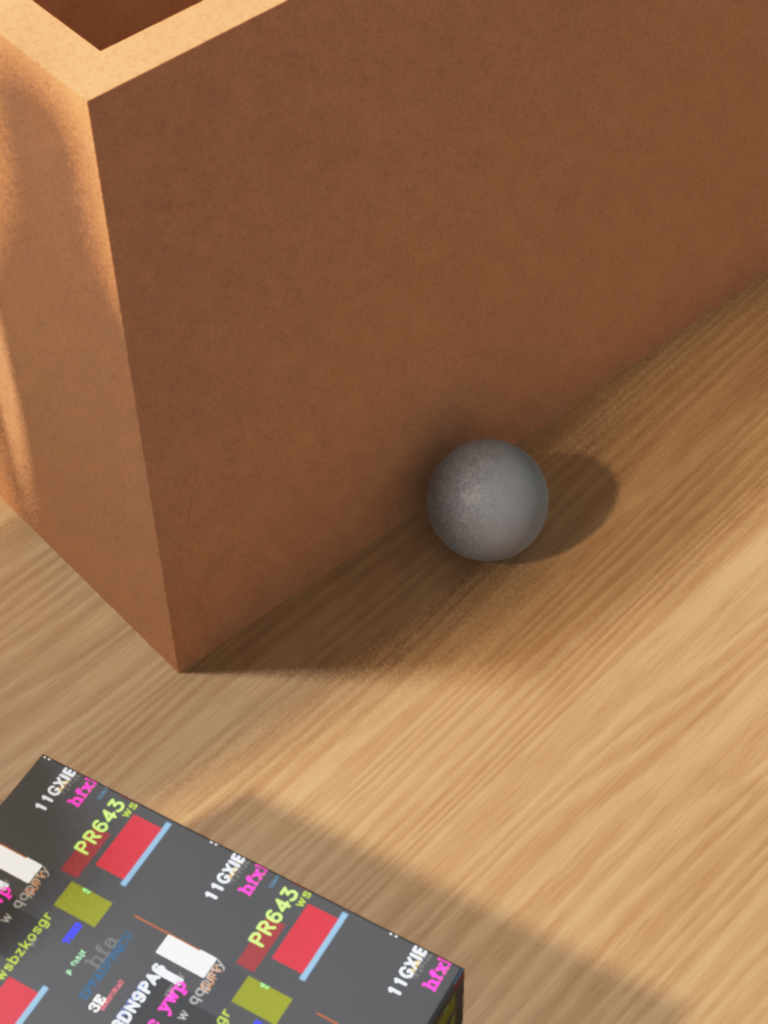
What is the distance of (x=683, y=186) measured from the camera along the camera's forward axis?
0.64 m

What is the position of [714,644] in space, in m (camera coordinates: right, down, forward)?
(0.105, 0.042, 0.607)

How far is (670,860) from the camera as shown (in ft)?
1.82

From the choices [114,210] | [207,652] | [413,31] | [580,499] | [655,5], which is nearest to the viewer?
[114,210]

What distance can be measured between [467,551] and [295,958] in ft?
0.61

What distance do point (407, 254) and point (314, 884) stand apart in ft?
0.61

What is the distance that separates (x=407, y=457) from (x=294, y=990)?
0.702 feet

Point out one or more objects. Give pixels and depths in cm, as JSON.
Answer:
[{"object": "ball", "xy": [487, 500], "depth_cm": 60.2}]

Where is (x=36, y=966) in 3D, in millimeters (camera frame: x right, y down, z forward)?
(-84, 110, 461)

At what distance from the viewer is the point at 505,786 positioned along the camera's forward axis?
22.56 inches

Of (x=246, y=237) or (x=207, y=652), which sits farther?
(x=207, y=652)

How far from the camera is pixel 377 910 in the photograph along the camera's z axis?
0.55 m

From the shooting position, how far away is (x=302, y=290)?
533mm

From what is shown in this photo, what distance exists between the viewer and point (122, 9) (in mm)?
762

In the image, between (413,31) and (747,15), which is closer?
(413,31)

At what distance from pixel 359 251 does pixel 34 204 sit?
3.77 inches

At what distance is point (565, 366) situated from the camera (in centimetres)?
65.8

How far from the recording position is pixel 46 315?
20.80 inches
